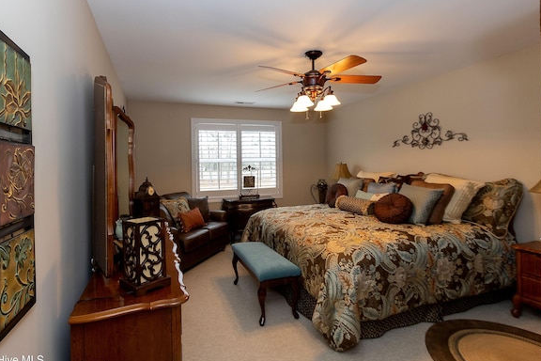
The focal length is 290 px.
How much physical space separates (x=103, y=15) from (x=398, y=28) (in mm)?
2339

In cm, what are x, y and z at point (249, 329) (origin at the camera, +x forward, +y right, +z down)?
(258, -19, 130)

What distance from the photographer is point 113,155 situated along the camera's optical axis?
5.16ft

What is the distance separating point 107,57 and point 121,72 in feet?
2.25

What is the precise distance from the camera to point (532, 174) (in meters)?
3.06

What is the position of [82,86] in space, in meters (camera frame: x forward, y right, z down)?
(1.71, -1.13, -0.56)

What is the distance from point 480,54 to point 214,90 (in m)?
3.29

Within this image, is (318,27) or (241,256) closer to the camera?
(318,27)

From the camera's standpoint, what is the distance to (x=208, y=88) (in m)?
4.25

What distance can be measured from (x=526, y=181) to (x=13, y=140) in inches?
161

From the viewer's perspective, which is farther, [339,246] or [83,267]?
[339,246]

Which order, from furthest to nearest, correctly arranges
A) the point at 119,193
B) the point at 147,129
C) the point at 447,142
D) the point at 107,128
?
the point at 147,129 → the point at 447,142 → the point at 119,193 → the point at 107,128

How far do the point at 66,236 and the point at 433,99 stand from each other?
4362 millimetres

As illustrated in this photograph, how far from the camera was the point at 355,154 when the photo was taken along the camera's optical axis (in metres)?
5.57

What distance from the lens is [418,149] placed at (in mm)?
4295

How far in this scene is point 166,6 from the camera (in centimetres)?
204

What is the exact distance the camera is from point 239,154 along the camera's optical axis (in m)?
5.74

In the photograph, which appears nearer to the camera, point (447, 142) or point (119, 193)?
point (119, 193)

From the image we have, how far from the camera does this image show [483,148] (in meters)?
3.52

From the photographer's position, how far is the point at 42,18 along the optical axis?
3.69 feet

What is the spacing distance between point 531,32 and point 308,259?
9.33ft

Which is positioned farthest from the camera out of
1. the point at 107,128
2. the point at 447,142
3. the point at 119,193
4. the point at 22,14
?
the point at 447,142

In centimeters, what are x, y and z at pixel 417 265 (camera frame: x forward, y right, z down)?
(254, 124, 72)
